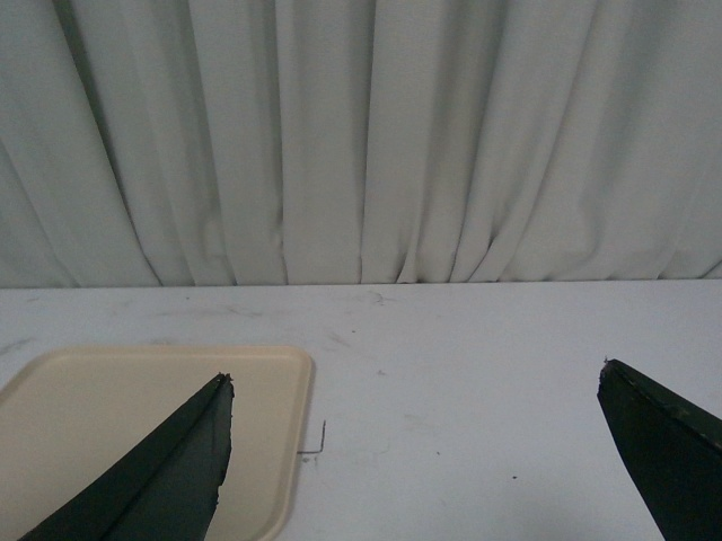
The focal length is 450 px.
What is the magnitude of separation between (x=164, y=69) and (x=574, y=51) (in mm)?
406

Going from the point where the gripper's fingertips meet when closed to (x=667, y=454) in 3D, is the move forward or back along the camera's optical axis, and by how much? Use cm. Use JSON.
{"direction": "back", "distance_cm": 2.1}

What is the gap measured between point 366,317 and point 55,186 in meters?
0.40

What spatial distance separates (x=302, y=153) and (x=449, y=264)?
0.814 ft

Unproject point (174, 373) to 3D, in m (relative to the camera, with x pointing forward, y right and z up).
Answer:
(0.476, -0.199, -0.104)

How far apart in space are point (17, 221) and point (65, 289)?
0.11m

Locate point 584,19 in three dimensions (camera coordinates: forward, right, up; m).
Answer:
(0.418, 0.210, 0.241)

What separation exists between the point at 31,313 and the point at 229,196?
0.31m

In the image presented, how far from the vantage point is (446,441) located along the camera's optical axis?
40.2cm

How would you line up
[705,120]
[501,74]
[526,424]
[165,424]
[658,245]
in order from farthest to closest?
[658,245], [705,120], [501,74], [526,424], [165,424]

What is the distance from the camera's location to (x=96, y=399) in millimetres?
442

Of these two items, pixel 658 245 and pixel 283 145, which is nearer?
pixel 283 145

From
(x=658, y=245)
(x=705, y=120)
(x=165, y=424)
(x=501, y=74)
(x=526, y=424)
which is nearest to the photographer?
(x=165, y=424)

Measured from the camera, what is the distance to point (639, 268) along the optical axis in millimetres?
622

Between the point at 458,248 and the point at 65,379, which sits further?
the point at 458,248

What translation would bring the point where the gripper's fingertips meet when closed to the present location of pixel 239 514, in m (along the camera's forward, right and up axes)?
(0.239, -0.101, -0.159)

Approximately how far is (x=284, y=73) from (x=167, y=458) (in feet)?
1.44

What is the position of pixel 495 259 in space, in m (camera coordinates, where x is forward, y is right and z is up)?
(0.596, 0.178, 0.021)

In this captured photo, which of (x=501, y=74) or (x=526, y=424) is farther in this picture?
(x=501, y=74)

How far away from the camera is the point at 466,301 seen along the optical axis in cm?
60.3

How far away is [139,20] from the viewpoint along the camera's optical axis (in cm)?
41.9

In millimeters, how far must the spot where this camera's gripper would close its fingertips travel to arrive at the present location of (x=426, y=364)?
403

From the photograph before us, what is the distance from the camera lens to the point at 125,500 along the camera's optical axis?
2.52 inches

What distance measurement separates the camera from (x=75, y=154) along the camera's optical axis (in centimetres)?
50.2

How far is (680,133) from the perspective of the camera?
1.619ft

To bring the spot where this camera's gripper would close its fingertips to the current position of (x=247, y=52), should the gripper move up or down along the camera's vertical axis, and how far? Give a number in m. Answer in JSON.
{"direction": "up", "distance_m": 0.242}

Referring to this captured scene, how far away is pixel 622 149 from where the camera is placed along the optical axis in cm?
51.1
